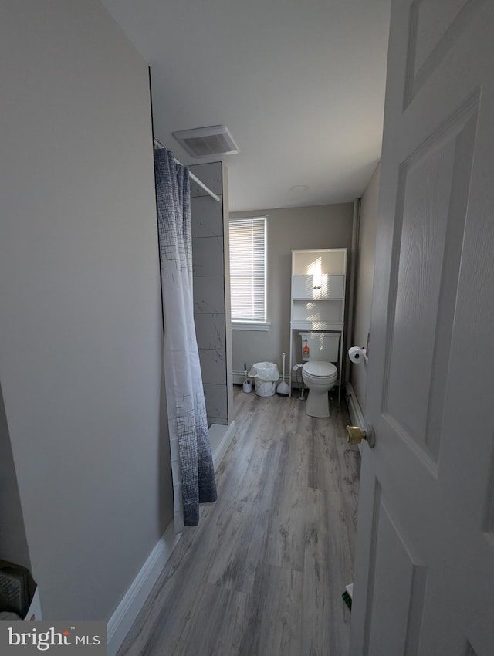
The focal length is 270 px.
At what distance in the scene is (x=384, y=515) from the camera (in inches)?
27.5

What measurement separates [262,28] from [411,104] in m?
0.86

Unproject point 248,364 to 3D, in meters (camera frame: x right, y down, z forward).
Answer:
(0.03, 0.50, 3.67)

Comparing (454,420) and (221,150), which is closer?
(454,420)

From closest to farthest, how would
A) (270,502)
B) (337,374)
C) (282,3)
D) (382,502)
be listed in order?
(382,502) < (282,3) < (270,502) < (337,374)

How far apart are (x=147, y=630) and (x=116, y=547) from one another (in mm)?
402

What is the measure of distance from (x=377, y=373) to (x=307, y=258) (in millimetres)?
2558

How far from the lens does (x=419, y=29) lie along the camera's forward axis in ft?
1.85

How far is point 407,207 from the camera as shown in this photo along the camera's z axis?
2.02 ft

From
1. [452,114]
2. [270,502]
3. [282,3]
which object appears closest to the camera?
[452,114]

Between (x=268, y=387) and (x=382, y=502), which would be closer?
(x=382, y=502)

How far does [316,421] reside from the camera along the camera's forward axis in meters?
2.77

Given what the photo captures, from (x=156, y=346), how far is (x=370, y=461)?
38.3 inches

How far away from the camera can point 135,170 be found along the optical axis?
1107 mm

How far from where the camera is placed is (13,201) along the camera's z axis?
667 mm

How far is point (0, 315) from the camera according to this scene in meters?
0.64

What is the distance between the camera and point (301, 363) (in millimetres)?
3445

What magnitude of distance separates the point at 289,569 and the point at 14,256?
5.67ft

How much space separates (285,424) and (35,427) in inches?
91.0

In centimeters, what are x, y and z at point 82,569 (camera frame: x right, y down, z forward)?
(-54, 80, 90)

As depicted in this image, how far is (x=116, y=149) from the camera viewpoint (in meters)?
1.00

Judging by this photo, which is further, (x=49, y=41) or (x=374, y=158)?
(x=374, y=158)

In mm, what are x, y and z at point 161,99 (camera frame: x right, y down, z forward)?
(-446, -1192, 1411)
